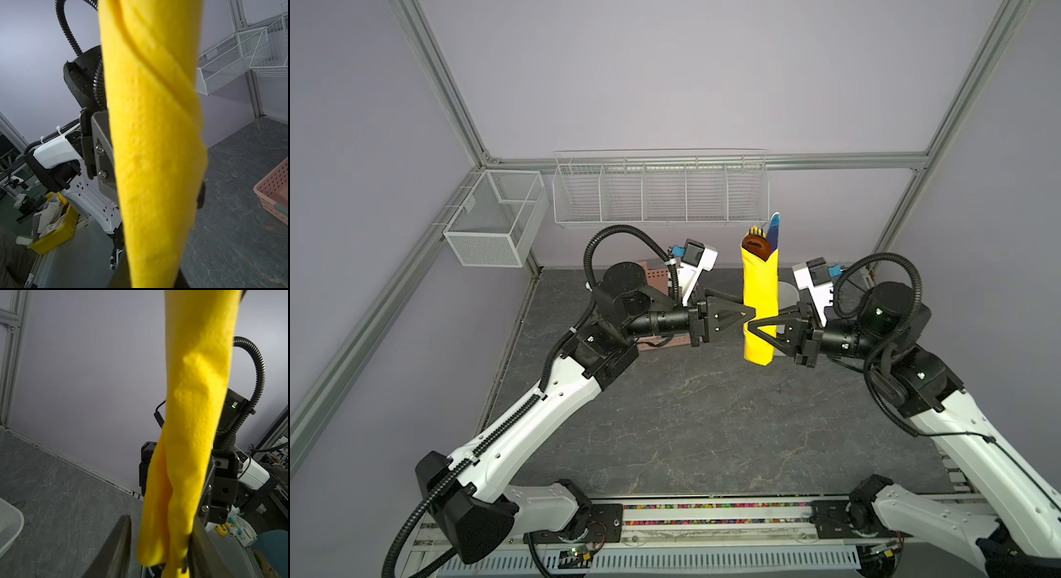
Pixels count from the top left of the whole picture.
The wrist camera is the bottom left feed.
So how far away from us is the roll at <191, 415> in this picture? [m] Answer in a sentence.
Measured from the camera, the roll at <191, 415> is 0.058 metres away.

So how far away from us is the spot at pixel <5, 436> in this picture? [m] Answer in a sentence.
Measured from the camera, the spot at pixel <5, 436> is 0.668 metres away.

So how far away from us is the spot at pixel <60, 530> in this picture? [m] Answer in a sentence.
Measured from the camera, the spot at pixel <60, 530> is 0.494 metres away.

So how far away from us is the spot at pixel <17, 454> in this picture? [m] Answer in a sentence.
Measured from the camera, the spot at pixel <17, 454> is 0.628 metres away.

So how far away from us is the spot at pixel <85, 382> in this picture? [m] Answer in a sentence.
Measured from the camera, the spot at pixel <85, 382> is 0.647 metres away.

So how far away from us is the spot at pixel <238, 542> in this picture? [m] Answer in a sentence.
Measured from the camera, the spot at pixel <238, 542> is 0.785 metres away.

